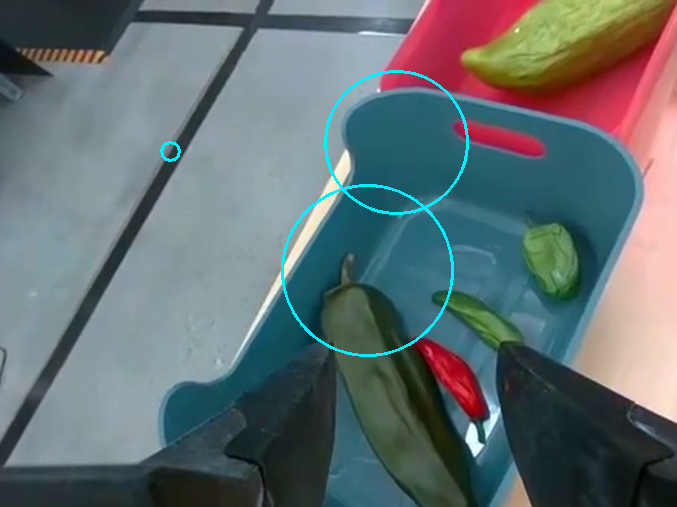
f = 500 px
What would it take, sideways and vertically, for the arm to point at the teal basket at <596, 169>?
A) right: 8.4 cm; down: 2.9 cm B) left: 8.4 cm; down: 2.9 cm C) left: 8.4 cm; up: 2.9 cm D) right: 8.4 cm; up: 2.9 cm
D
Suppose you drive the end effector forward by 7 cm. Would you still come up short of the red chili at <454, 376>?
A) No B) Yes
B
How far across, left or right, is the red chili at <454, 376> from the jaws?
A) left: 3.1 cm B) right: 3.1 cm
B
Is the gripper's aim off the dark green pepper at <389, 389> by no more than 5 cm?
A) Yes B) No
B
